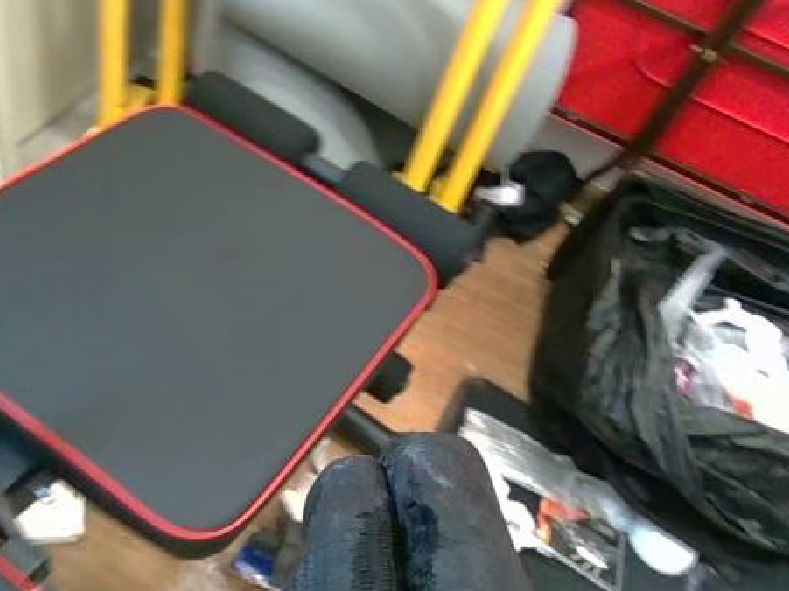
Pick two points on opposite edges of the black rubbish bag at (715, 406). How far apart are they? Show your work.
Actual size ~ 47.9 cm
Endpoints: (715, 208), (715, 556)
Apparent size = 556 - 208 = 348 px
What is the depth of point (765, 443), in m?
0.85
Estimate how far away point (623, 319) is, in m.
0.87
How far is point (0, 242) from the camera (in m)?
0.45
